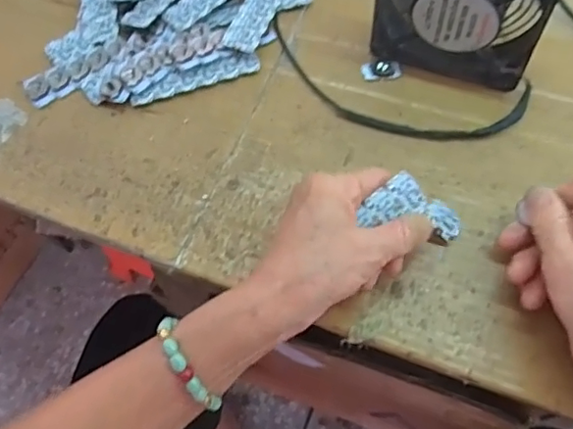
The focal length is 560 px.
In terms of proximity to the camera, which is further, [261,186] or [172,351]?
[261,186]

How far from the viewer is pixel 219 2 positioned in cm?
47.1

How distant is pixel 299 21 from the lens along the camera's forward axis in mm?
478

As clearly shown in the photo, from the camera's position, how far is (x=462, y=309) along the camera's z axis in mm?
369

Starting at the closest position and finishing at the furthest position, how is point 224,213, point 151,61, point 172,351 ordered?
point 172,351
point 224,213
point 151,61

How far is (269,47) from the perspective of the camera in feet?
1.52

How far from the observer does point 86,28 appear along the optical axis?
1.550 ft

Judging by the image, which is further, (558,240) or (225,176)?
(225,176)

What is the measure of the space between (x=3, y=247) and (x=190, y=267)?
869 mm

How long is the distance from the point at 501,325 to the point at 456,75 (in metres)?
0.20

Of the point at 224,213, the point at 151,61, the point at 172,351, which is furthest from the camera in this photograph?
the point at 151,61

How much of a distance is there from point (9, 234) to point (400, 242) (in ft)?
3.22

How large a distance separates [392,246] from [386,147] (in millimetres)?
108

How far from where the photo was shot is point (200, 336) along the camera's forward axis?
316 millimetres

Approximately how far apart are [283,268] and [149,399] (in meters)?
0.10

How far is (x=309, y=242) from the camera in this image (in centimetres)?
32.0

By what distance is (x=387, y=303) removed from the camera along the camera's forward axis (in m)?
0.37

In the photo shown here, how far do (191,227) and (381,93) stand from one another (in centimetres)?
18.1

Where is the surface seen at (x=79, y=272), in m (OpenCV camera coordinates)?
(-0.439, 0.116, 1.218)

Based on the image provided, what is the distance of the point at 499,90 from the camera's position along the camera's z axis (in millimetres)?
433

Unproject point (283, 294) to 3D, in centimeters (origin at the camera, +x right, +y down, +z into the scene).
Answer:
(-0.2, 4.1, 31.3)

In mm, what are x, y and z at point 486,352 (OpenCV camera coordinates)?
(121, 81, 360)
